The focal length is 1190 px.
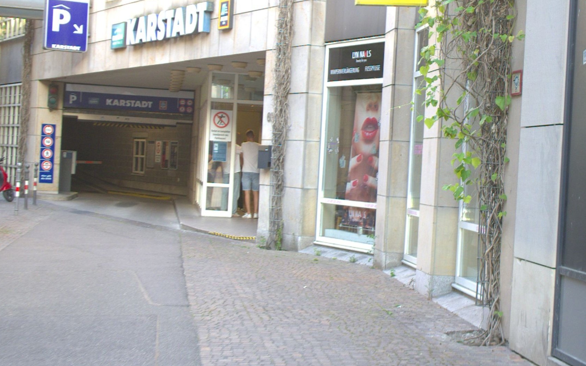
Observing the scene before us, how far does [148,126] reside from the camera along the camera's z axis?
39422mm

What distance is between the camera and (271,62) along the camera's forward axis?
70.7ft

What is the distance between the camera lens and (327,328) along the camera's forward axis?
1038 cm

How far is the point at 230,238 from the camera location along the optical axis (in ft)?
66.9

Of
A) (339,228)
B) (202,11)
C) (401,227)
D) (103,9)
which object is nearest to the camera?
(401,227)

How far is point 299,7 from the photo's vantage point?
18986 mm

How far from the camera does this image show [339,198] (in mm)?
18303

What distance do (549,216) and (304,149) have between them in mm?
10262

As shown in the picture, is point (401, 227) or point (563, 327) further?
point (401, 227)

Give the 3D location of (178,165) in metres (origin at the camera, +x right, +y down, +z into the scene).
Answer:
(-3.58, -0.54, 36.98)

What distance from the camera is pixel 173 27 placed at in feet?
77.6

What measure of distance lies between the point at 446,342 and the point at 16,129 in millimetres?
28397

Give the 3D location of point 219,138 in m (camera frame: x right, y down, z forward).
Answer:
(-1.56, -0.94, 25.28)

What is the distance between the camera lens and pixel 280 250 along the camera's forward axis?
18.5 meters

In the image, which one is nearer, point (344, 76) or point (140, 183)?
point (344, 76)

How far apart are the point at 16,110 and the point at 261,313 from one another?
88.1 feet

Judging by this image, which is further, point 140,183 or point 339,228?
point 140,183

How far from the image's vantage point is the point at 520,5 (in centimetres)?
994

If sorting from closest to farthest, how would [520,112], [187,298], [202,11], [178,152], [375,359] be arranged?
[375,359] < [520,112] < [187,298] < [202,11] < [178,152]

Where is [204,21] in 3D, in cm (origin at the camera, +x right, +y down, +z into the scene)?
(-167, -301, 2226)

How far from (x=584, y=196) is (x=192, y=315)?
436 cm

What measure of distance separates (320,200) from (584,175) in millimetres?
10756

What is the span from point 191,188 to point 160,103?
4.01 m
